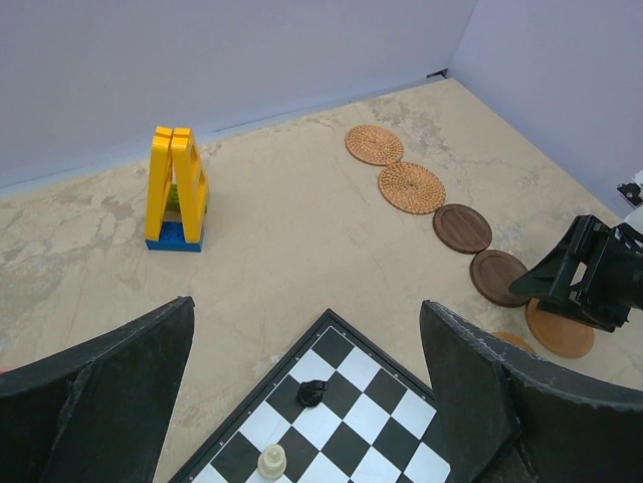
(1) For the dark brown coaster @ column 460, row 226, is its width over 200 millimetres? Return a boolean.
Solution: False
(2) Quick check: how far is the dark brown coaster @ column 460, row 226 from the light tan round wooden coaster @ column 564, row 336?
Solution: 197 millimetres
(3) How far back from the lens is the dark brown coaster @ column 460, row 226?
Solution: 580 millimetres
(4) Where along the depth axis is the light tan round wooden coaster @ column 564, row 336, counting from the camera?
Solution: 498 millimetres
